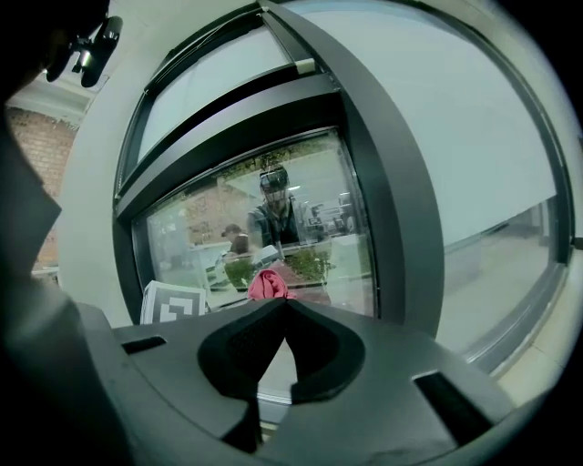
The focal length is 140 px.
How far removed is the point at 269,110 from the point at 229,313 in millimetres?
261

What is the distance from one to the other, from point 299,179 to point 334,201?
93 millimetres

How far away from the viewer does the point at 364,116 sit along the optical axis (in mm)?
126

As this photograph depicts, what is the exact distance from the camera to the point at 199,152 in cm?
22.8

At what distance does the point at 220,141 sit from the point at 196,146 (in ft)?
0.167

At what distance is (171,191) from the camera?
339 millimetres

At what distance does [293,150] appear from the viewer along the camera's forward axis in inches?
11.06

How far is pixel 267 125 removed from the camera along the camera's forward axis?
20.4 centimetres

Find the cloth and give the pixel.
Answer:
(269,285)

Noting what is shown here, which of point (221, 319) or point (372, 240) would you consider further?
point (372, 240)

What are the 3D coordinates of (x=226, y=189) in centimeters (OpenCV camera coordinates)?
(-17.3, -11.5, 34.9)

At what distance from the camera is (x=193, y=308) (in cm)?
13.3

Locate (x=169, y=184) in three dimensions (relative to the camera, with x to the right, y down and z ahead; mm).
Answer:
(-333, -131, 299)

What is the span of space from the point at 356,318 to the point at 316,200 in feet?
0.834

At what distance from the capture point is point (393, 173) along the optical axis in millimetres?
123

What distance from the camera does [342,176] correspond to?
269mm

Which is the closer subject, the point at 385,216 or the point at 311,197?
the point at 385,216

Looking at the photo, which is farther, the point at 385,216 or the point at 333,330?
the point at 385,216
